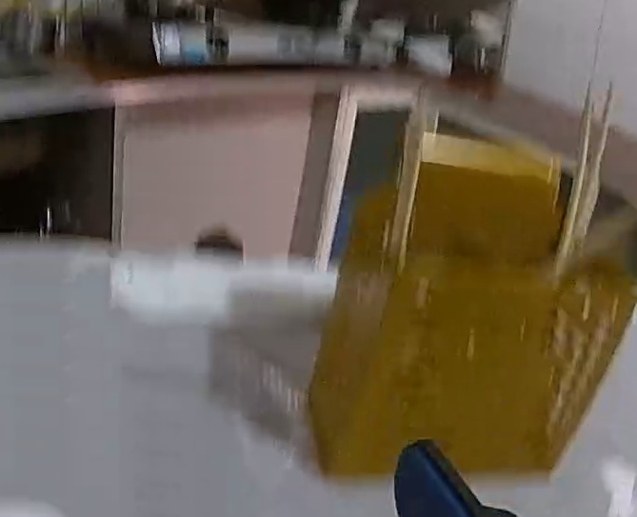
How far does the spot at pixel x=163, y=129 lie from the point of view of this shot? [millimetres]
1111mm
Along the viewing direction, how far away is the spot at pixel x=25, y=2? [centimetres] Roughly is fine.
121cm
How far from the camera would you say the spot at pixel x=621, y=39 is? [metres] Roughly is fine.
1.64m
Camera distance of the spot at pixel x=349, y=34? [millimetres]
1441mm
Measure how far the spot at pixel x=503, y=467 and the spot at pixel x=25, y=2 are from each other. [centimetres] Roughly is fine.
141cm
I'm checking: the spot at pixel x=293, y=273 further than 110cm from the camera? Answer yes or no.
no
